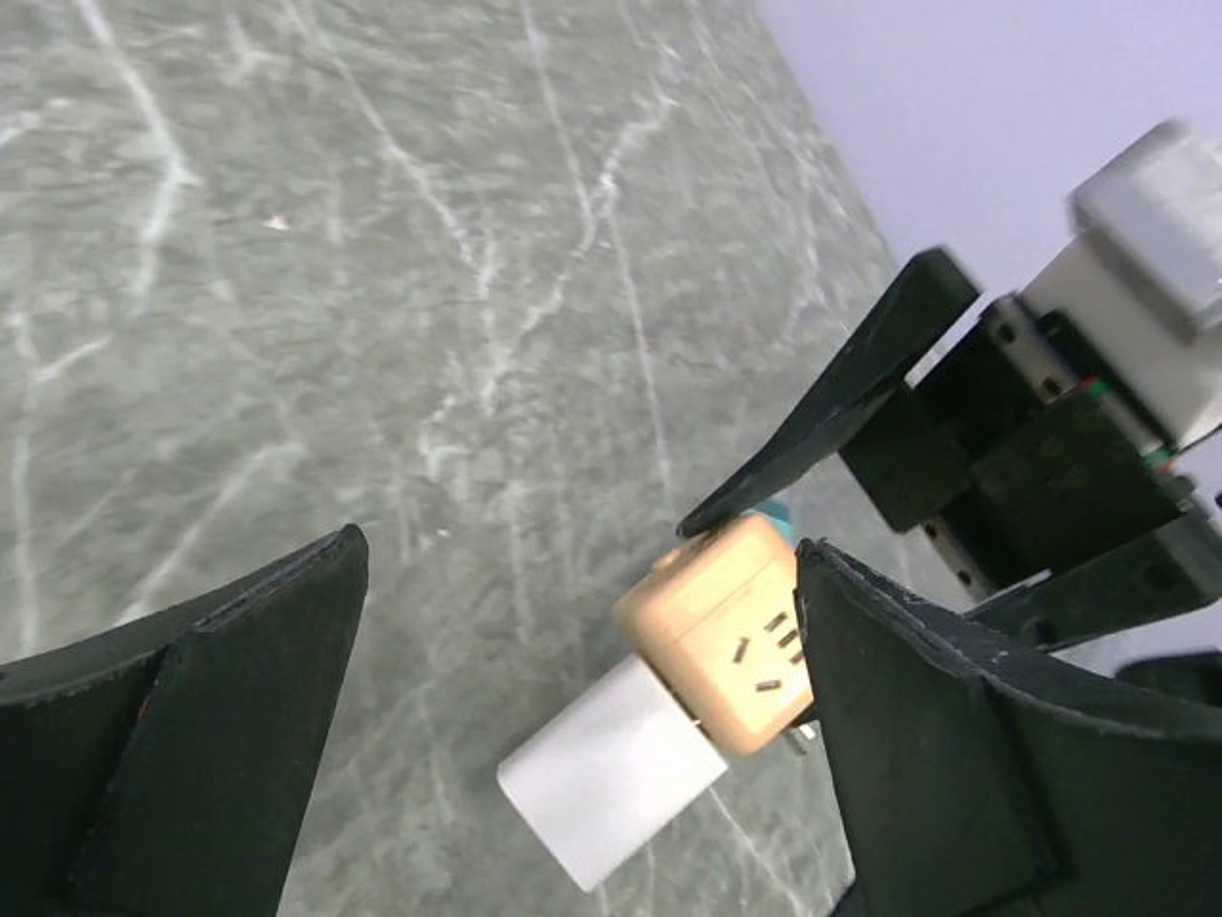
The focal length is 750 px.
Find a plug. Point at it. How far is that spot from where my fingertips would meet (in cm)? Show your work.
Where the fingertips would meet: pixel (578, 552), depth ≈ 14.9 cm
Plug: pixel (611, 774), depth ≈ 22.8 cm
Forward = object depth − fingertip depth = 22.8 − 14.9 = 7.9 cm
Right of the fingertips ≈ 0.7 cm
Down from the fingertips ≈ 7.8 cm
Total distance = √(forward² + right² + down²) = √(7.9² + 0.7² + 7.8²) = 11.1 cm
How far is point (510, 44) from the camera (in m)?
0.490
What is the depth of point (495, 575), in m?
0.336
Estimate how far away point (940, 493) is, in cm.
25.3
